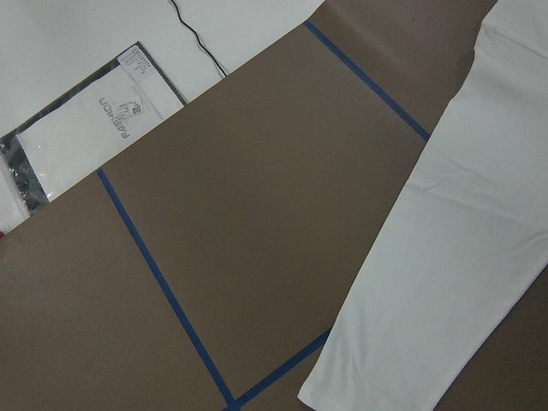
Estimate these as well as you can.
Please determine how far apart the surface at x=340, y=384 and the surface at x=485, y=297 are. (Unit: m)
0.194m
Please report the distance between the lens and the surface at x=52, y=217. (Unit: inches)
23.8in
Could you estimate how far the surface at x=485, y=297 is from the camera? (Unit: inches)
18.0in
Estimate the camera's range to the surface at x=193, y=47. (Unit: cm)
80.1cm
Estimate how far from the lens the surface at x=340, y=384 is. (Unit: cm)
45.6cm
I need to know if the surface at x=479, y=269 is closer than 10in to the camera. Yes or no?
no
